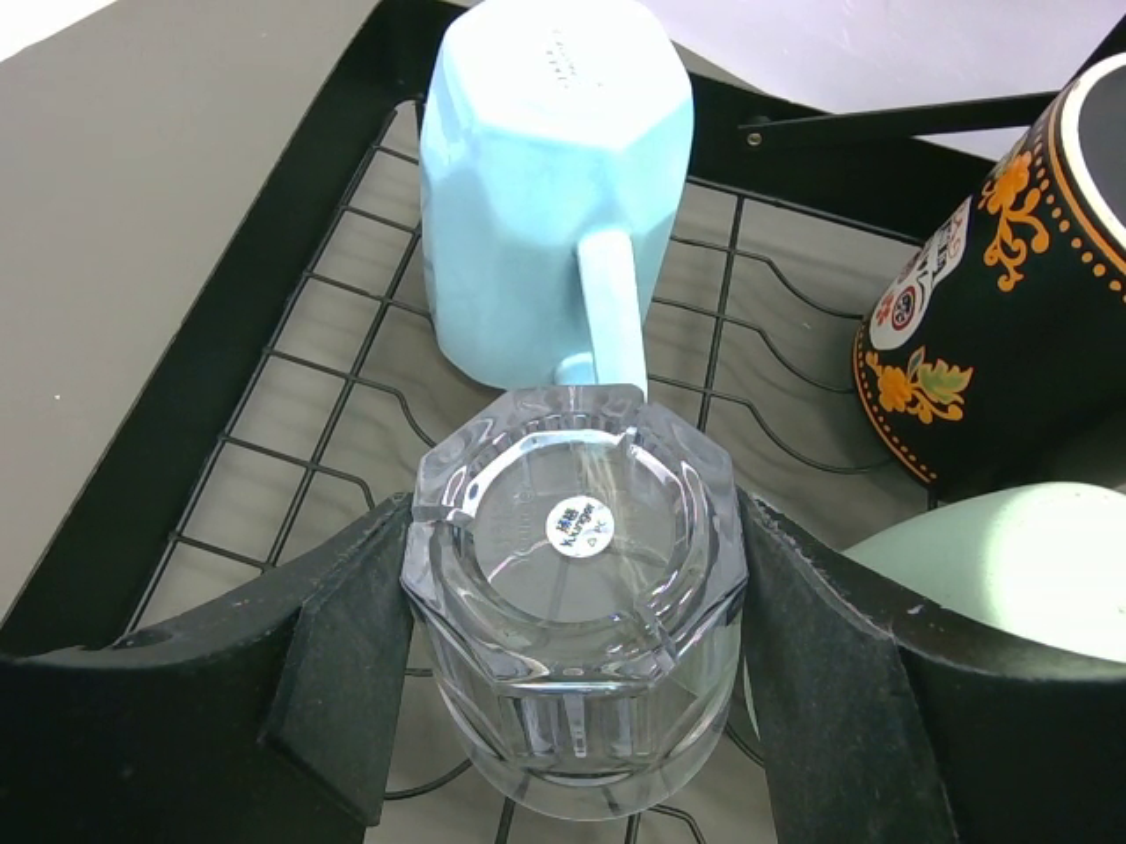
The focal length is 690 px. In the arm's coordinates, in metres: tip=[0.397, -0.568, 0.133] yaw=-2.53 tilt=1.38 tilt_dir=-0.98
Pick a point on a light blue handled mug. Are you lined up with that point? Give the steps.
Light blue handled mug: at (556, 123)
Going straight down, the gripper lands at: (576, 511)
Gap right in the image ≈ -0.009 m
Gap up in the image ≈ 0.082 m
Image right, in the arm's axes = (cos(yaw), sin(yaw)) = (cos(-2.53), sin(-2.53)) = (-0.819, -0.574)
Image up, in the arm's axes = (-sin(yaw), cos(yaw)) = (0.574, -0.819)
Move = gap right × image right + gap up × image up = -0.009 × (-0.819, -0.574) + 0.082 × (0.574, -0.819) = (0.054, -0.062) m
Target = tip + move = (0.397, -0.568) + (0.054, -0.062) = (0.451, -0.630) m
Distance to move = √(0.054² + (-0.062)²) = 0.082 m
Lined up (within 0.02 m)? 0.082 ≥ 0.02, so no
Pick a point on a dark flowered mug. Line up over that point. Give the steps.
Dark flowered mug: at (991, 350)
Going straight down, the gripper lands at: (576, 511)
Gap right in the image ≈ 0.120 m
Gap up in the image ≈ 0.058 m
Image right, in the arm's axes = (cos(yaw), sin(yaw)) = (cos(-2.53), sin(-2.53)) = (-0.819, -0.574)
Image up, in the arm's axes = (-sin(yaw), cos(yaw)) = (0.574, -0.819)
Move = gap right × image right + gap up × image up = 0.120 × (-0.819, -0.574) + 0.058 × (0.574, -0.819) = (-0.065, -0.116) m
Target = tip + move = (0.397, -0.568) + (-0.065, -0.116) = (0.332, -0.684) m
Distance to move = √((-0.065)² + (-0.116)²) = 0.133 m
Lined up already (within 0.02 m)? 0.133 ≥ 0.02, so no
